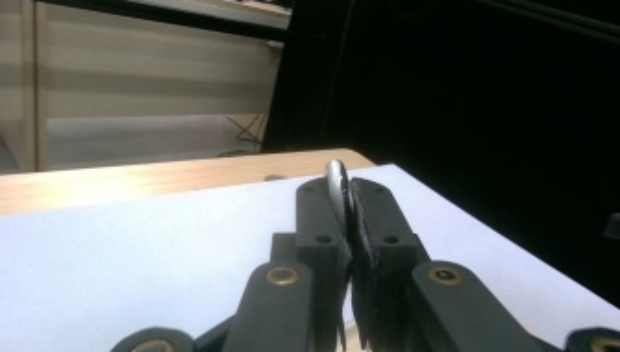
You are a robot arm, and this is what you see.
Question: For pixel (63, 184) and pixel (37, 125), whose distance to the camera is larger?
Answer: pixel (37, 125)

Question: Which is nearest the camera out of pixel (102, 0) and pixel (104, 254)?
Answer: pixel (104, 254)

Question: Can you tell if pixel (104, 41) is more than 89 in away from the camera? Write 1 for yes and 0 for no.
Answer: 0

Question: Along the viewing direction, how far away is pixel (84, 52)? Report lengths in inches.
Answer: 50.6

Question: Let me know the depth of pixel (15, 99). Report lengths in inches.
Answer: 47.2

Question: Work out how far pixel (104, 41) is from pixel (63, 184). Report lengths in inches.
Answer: 42.1

